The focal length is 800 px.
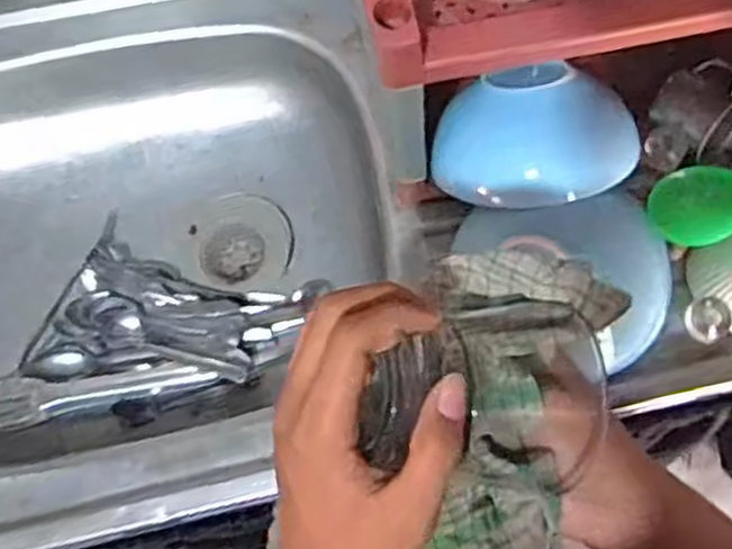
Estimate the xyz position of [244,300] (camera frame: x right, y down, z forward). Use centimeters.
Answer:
(-12.0, 2.5, 83.2)

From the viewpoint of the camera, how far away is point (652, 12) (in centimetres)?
50.9

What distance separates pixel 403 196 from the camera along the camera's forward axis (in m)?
0.72

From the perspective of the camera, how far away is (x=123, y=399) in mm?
816

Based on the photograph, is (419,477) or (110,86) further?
(110,86)

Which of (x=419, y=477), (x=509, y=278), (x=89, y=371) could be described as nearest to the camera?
(x=419, y=477)

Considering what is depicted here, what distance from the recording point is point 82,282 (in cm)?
85.3

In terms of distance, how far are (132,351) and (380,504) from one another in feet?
1.84

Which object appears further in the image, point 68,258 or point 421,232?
point 68,258

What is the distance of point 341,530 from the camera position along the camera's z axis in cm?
34.0

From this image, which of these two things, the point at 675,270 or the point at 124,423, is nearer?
the point at 675,270

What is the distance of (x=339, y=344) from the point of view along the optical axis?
1.076ft

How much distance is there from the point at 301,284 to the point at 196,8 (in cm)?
30.4

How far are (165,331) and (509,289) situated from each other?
515 mm

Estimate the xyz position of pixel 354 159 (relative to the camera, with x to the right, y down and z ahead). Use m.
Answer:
(-0.011, -0.118, 0.813)

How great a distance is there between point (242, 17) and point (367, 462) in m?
0.60

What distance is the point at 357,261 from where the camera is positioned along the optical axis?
810 mm

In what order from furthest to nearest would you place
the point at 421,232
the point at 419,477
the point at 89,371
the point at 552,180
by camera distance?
the point at 89,371 > the point at 421,232 > the point at 552,180 > the point at 419,477

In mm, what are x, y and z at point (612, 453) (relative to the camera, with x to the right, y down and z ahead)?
(120, 87, 385)

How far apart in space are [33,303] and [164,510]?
32.1 centimetres

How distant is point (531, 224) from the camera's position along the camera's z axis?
2.092ft

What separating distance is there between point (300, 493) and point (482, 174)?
1.162 ft

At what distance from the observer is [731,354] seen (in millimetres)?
667
